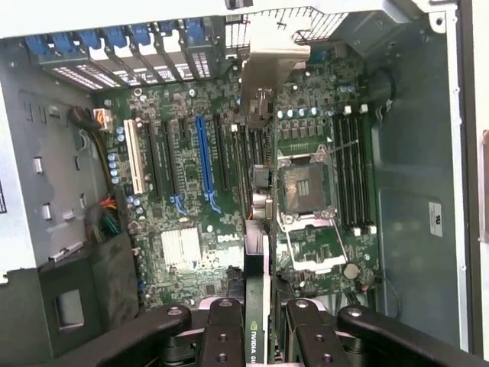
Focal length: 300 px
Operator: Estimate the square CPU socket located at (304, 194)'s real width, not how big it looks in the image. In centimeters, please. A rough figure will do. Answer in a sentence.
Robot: The physical width of the square CPU socket located at (304, 194) comes out to 5 centimetres.
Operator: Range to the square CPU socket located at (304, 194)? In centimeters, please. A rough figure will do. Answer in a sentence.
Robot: From the look of it, the square CPU socket located at (304, 194) is 37 centimetres from the camera.
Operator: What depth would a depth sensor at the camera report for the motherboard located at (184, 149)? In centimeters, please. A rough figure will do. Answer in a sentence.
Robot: The camera sees the motherboard located at (184, 149) at a depth of 36 centimetres.
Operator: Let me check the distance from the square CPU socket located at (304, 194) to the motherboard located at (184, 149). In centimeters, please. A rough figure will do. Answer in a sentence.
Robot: The motherboard located at (184, 149) lies at a distance from the square CPU socket located at (304, 194) of about 16 centimetres.
